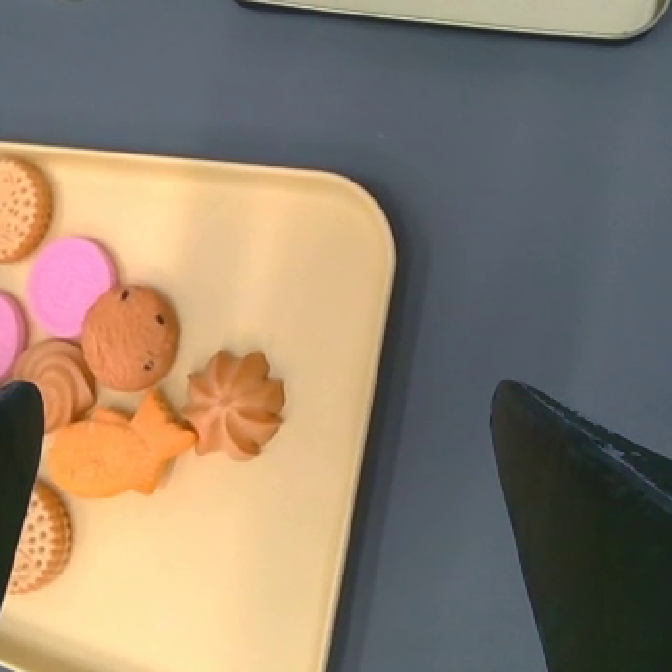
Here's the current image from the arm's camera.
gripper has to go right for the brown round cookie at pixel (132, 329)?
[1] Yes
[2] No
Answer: 2
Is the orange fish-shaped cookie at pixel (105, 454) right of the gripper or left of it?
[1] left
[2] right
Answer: 1
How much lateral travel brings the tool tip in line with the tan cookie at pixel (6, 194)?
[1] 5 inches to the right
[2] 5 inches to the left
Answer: 2
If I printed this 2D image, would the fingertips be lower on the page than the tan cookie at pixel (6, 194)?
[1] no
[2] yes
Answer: 2
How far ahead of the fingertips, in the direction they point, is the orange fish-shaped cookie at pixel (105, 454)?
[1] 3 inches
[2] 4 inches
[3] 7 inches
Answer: 1
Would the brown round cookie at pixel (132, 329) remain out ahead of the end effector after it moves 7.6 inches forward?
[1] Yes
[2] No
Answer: 2
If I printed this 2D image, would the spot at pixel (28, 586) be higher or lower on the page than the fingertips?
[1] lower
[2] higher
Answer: 1
